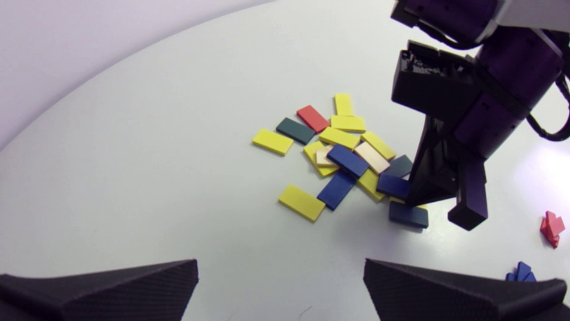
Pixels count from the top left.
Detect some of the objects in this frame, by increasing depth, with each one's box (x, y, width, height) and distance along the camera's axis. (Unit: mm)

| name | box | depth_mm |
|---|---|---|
| blue block | [389, 201, 40, 27] | 246 |
| blue block | [376, 174, 34, 26] | 257 |
| yellow block | [278, 184, 47, 38] | 261 |
| yellow block | [357, 169, 28, 33] | 268 |
| blue block | [327, 145, 42, 33] | 269 |
| blue block | [317, 171, 39, 39] | 269 |
| blue block | [382, 155, 30, 23] | 273 |
| wooden block | [354, 143, 36, 31] | 273 |
| wooden block | [315, 146, 23, 21] | 277 |
| yellow block | [361, 132, 35, 28] | 289 |
| yellow block | [319, 127, 40, 23] | 295 |
| yellow block | [252, 129, 41, 27] | 296 |
| yellow block | [331, 115, 36, 18] | 306 |
| red block | [297, 105, 33, 29] | 311 |
| yellow block | [334, 93, 21, 23] | 324 |

